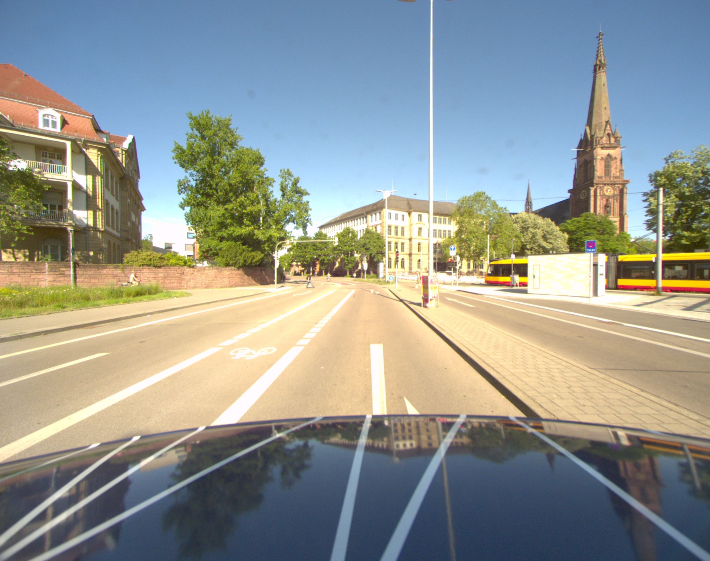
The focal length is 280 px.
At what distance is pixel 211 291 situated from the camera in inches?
1010

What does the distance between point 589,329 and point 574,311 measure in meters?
4.43

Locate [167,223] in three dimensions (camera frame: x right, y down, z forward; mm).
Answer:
(-50166, -15540, 77904)

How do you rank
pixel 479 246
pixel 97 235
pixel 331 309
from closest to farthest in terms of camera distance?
pixel 331 309, pixel 97 235, pixel 479 246

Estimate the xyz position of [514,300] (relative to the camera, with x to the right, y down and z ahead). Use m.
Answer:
(9.66, 1.20, 16.23)

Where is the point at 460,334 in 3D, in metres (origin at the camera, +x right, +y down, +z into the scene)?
(2.60, 1.32, 6.69)

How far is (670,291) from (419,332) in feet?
88.2

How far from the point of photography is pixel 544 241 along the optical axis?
61319 millimetres

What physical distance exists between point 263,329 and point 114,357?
3.51m

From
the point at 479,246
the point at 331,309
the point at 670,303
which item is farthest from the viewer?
the point at 479,246

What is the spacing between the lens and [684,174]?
38153 mm

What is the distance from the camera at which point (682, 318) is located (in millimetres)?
9380

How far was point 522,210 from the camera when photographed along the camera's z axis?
66065mm

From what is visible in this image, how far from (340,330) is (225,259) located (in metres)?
27.3

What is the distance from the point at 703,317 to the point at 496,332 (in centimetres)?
968

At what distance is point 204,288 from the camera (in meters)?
28.4

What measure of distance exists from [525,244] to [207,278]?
71.3m

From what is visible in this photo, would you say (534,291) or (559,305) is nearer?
(559,305)

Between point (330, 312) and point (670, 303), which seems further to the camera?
point (670, 303)

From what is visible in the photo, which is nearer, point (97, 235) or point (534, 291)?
point (534, 291)

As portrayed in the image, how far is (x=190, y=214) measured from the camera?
115 feet

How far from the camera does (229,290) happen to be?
27.7 meters

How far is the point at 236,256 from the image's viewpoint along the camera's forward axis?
104 feet
